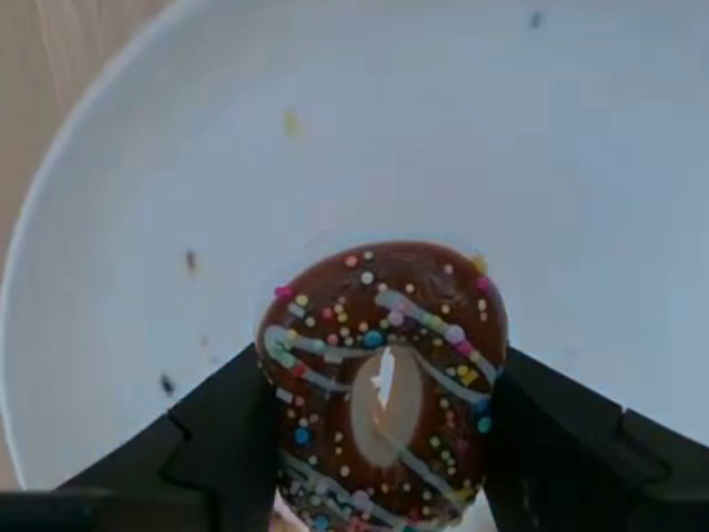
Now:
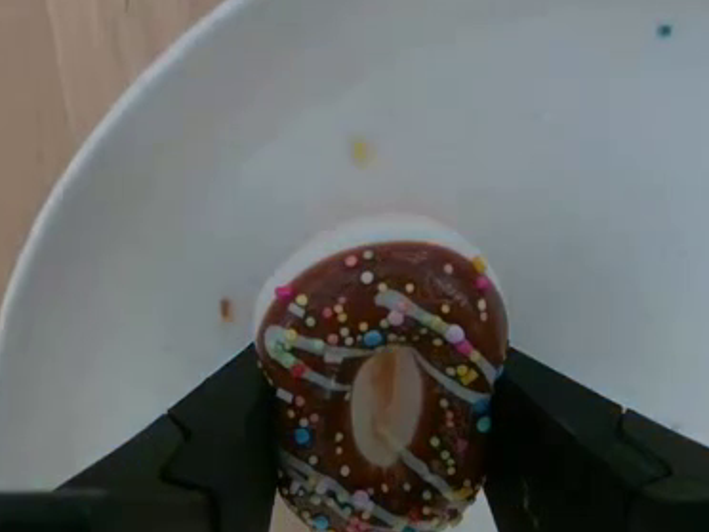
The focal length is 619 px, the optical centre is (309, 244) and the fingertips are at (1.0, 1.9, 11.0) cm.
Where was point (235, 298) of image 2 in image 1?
[198, 250]
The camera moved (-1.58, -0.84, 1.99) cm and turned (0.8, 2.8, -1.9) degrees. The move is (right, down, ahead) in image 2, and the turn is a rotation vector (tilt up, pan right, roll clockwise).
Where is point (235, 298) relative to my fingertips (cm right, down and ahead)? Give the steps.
Match in image 1: (198, 250)
Lens distortion: small
Corrected for the turn = (198, 250) rotated by (-0.8, -2.8, 1.9) degrees = (166, 255)
Shift in x = 166 - 235 = -69 px
Pixels from centre = 166 - 309 = -143 px
Depth = (focal length × move right - pixels from centre × move ahead) / shift = (619 × (-1.58) - (-143) × 1.99) / (-69) = (-978.02 - (-284.57)) / (-69) = -693.45 / (-69) = 10.1 cm
Right of the camera = (x - centre x) × depth / focal length = (235 - 309) × 10.1 / 619 = -1.2 cm
Down from the camera = (y - centre y) × depth / focal length = (298 - 244) × 10.1 / 619 = 0.9 cm
From the fingertips = (right, down, depth) - fingertips = (-1.2, 0.9, 10.1) - (1.0, 1.9, 11.0) = (-2.2, -1.0, -0.9) cm
If I closed now, would that point be between the fingertips? maybe
